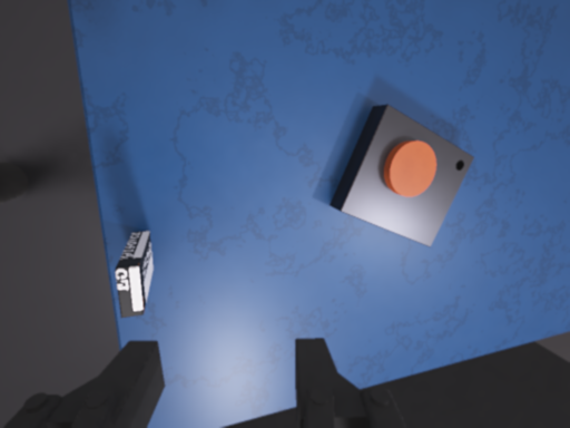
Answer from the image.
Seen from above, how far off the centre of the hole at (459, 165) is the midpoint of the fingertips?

8.4 inches

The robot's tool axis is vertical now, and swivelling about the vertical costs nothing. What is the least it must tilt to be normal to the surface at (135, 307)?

2°

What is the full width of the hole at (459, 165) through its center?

0.3 inches

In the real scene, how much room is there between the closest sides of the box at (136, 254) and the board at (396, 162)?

5.3 inches

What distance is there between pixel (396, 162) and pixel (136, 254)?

7.2 inches

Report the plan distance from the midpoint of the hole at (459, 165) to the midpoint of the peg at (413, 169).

2.1 inches

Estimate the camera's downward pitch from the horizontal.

66°

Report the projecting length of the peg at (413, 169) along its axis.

0.3 inches

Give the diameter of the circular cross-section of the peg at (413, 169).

1.6 inches

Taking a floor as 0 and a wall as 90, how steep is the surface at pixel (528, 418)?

90°

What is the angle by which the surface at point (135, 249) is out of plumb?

0°

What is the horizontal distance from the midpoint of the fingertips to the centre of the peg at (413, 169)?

6.4 inches

